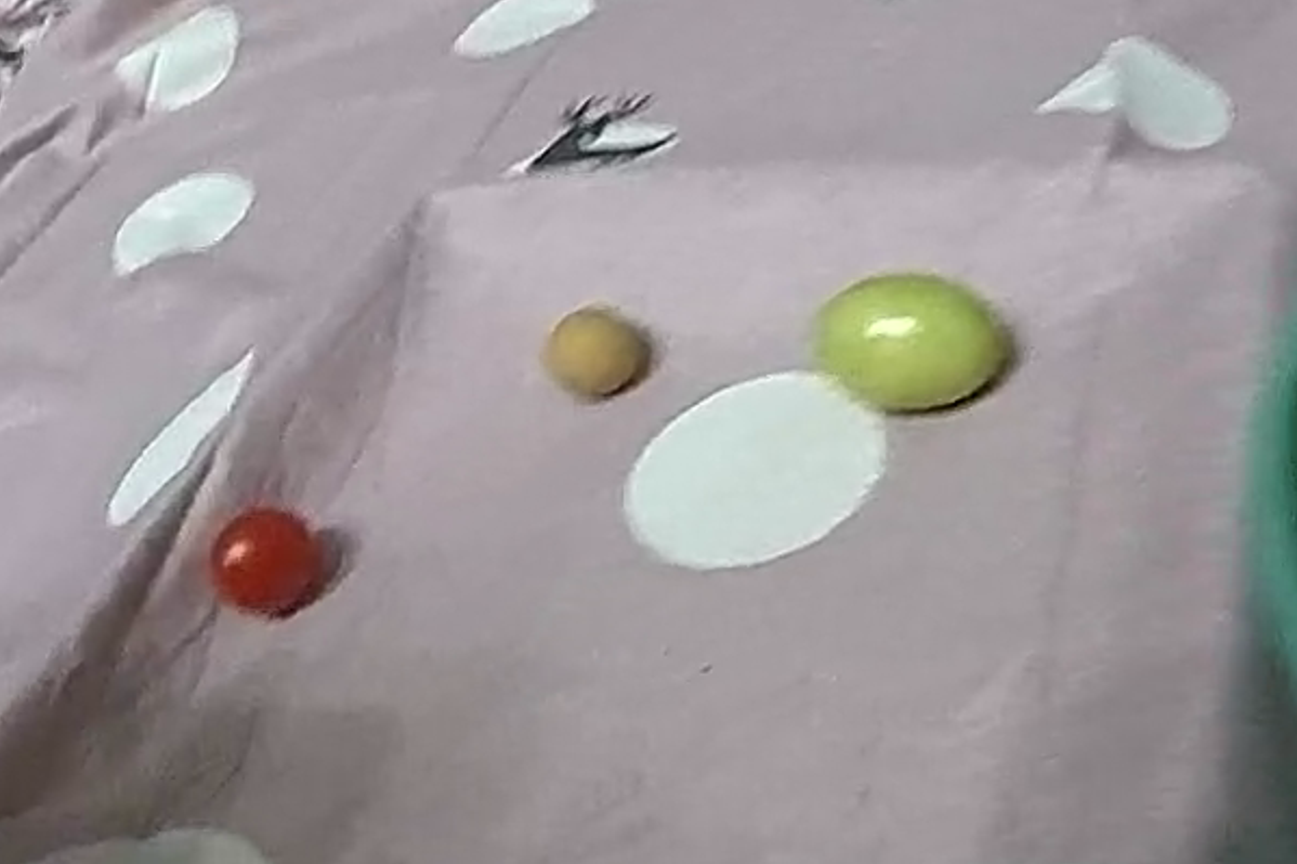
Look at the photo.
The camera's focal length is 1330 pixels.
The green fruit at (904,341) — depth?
0.324m
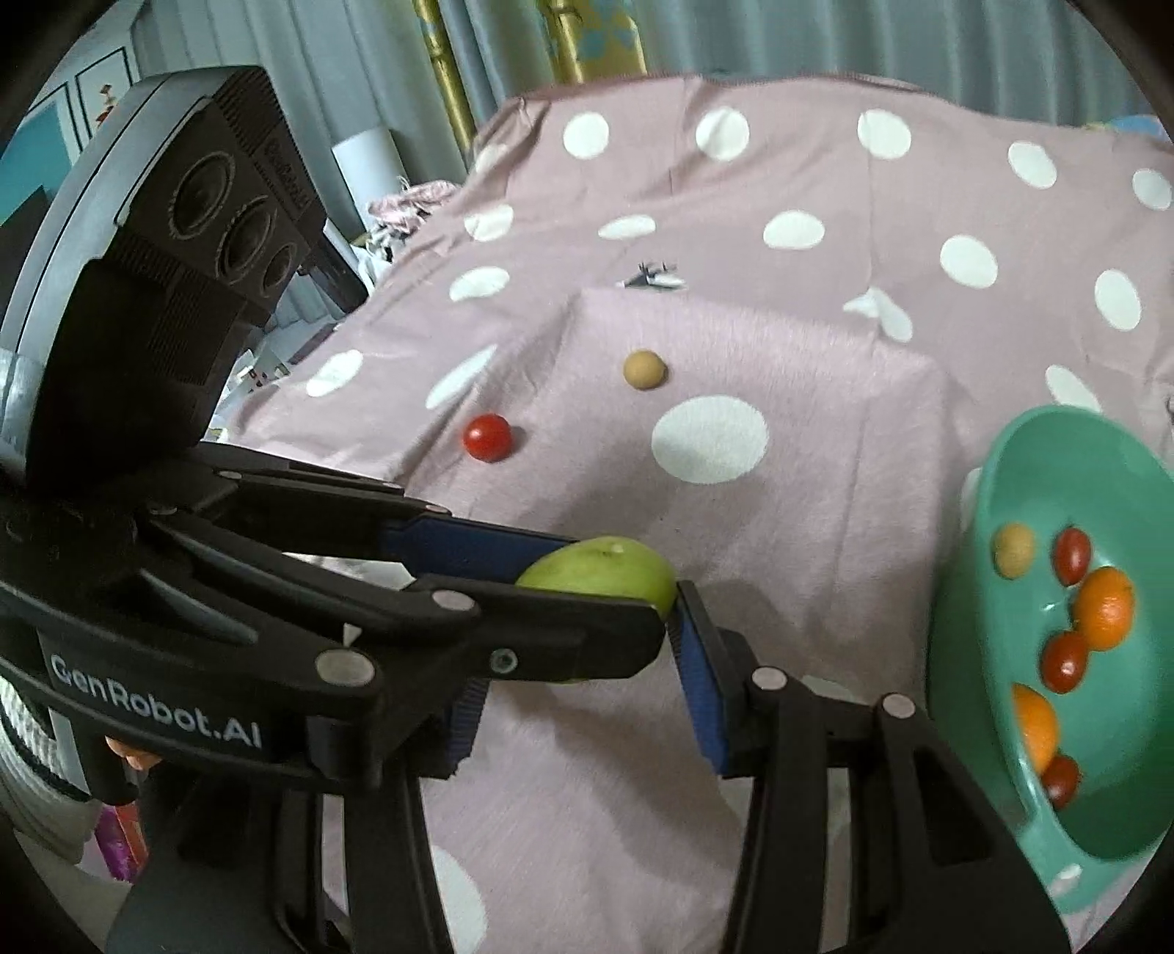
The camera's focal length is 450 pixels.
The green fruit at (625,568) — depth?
0.101m
